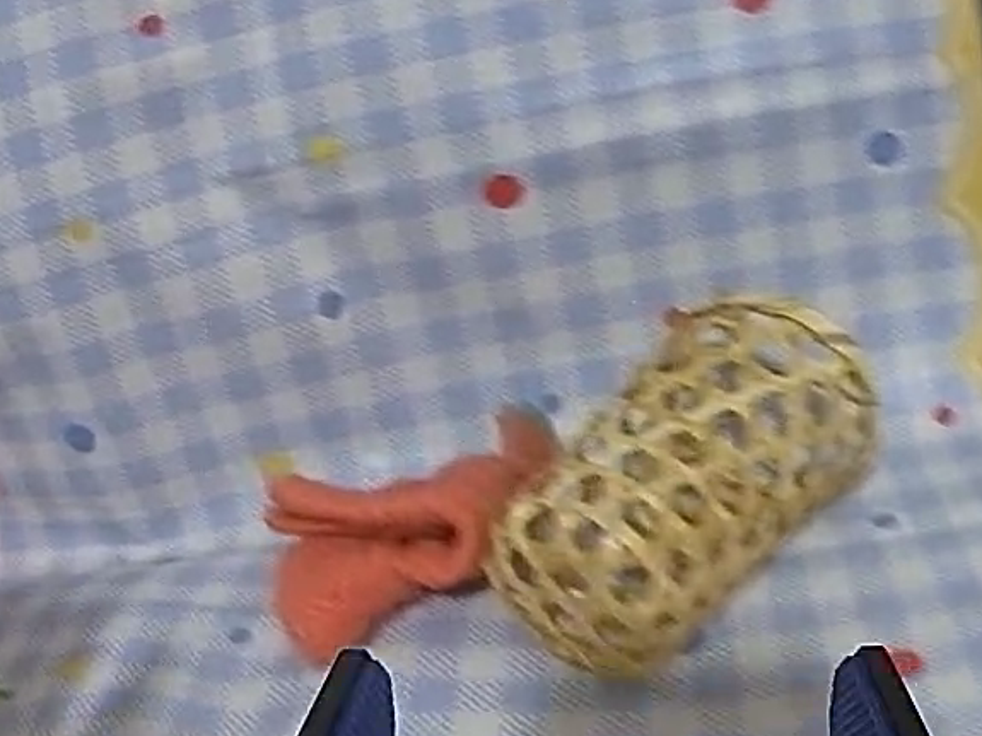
- For a two-finger grasp, how wide is the woven bamboo basket? Reply in plain English.
- For the woven bamboo basket, the width is 76 millimeters.
- How much length does the woven bamboo basket have? Reply in plain English.
- The true length of the woven bamboo basket, not its pixel size, is 150 millimeters.
- i need the depth for the blue checked cloth
Reply in plain English.
- The blue checked cloth sits 383 millimeters from the camera.
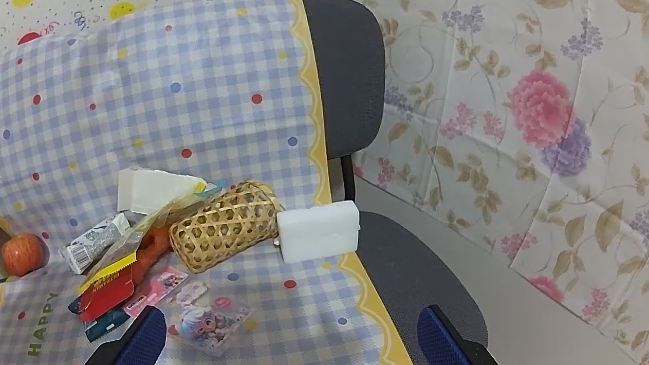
- How much length does the white foam block at column 319, row 232 have? Reply in plain English.
- The true length of the white foam block at column 319, row 232, not its pixel size, is 104 millimeters.
- i need the depth for the white foam block at column 319, row 232
Reply in plain English.
- The white foam block at column 319, row 232 sits 399 millimeters from the camera.
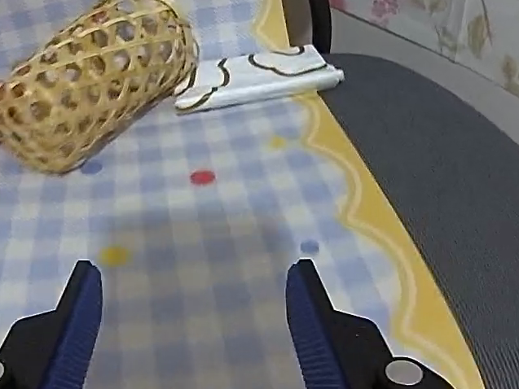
- i need the depth for the chair seat at column 514, row 259
Reply in plain English.
- The chair seat at column 514, row 259 sits 221 millimeters from the camera.
